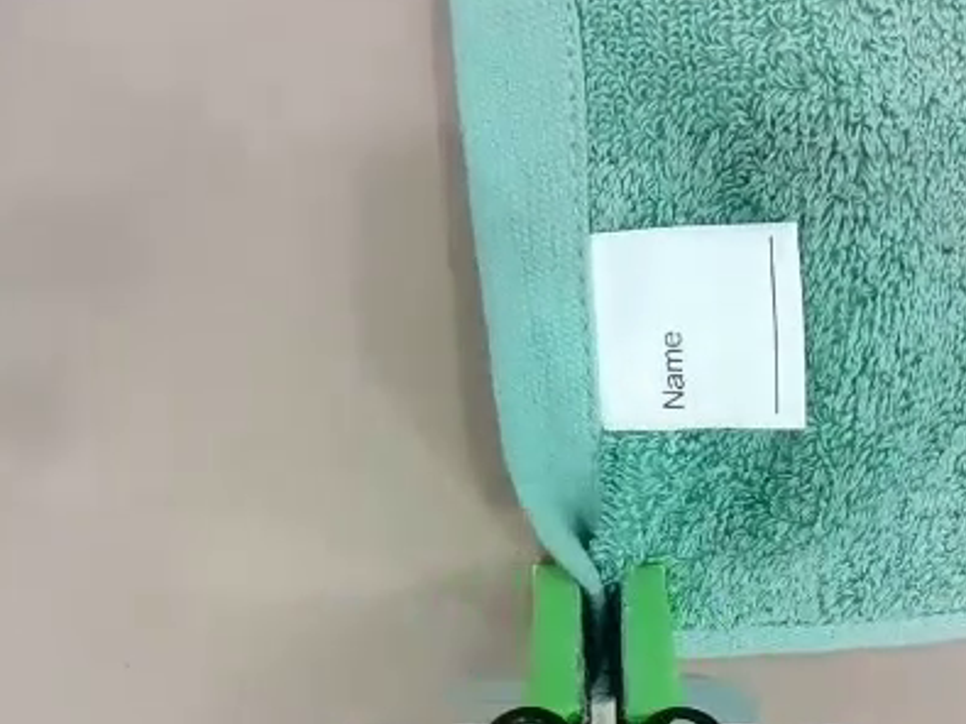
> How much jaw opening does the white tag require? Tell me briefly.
Somewhere near 3.3 centimetres.
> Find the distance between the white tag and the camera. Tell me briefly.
The depth is 13.6 centimetres.
